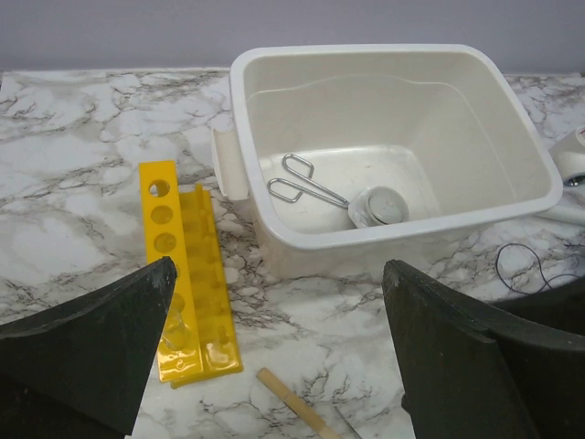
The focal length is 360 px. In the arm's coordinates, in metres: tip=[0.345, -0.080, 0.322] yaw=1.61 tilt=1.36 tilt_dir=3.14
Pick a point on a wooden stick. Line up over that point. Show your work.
Wooden stick: at (265, 375)
Where the gripper would land: (241, 357)
Gap right in the picture ~ 0.028 m
Gap up in the picture ~ -0.019 m
Picture right, in the arm's axes = (cos(yaw), sin(yaw)) = (cos(1.61), sin(1.61)) = (-0.039, 0.999)
Picture up, in the arm's axes = (-sin(yaw), cos(yaw)) = (-0.999, -0.039)
Move = gap right * picture right + gap up * picture up = 0.028 * (-0.039, 0.999) + (-0.019) * (-0.999, -0.039) = (0.018, 0.029) m
Goal = tip + move = (0.345, -0.080) + (0.018, 0.029) = (0.363, -0.051) m
Length of the move = sqrt(0.018**2 + 0.029**2) = 0.034 m
Lined up to begin with (within 0.02 m)? 0.034 >= 0.02, so no
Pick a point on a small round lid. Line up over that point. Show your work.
Small round lid: at (387, 206)
Where the gripper would land: (241, 357)
Gap right in the picture ~ 0.186 m
Gap up in the picture ~ 0.197 m
Picture right, in the arm's axes = (cos(yaw), sin(yaw)) = (cos(1.61), sin(1.61)) = (-0.039, 0.999)
Picture up, in the arm's axes = (-sin(yaw), cos(yaw)) = (-0.999, -0.039)
Move = gap right * picture right + gap up * picture up = 0.186 * (-0.039, 0.999) + 0.197 * (-0.999, -0.039) = (-0.204, 0.178) m
Goal = tip + move = (0.345, -0.080) + (-0.204, 0.178) = (0.141, 0.098) m
Length of the move = sqrt((-0.204)**2 + 0.178**2) = 0.271 m
Lined up to begin with (within 0.02 m)? 0.271 >= 0.02, so no
